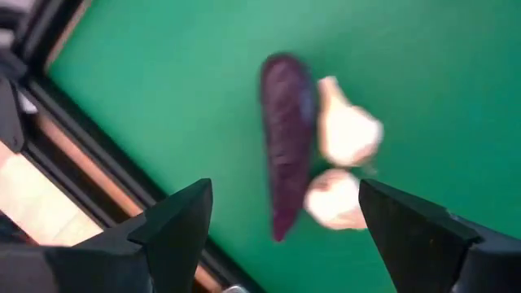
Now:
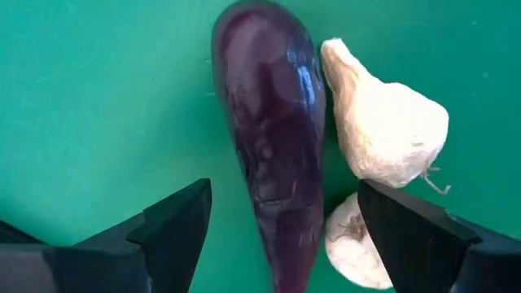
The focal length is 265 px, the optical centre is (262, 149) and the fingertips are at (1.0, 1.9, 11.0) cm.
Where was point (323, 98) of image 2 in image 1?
[313, 109]
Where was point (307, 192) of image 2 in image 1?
[298, 156]
